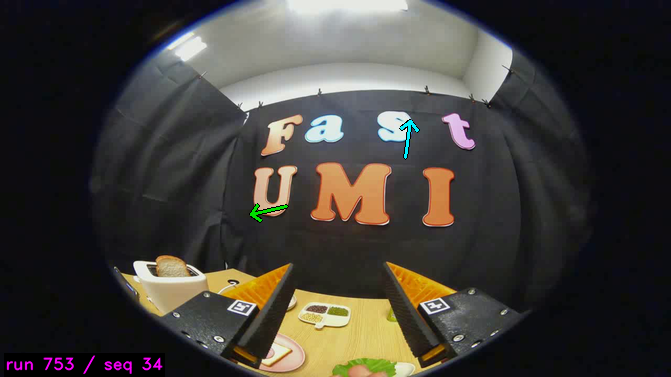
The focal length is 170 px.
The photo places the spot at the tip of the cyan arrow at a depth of 856 millimetres.
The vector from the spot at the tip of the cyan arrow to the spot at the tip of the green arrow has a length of 1183 millimetres.
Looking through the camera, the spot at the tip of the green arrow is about 1004 millimetres away.
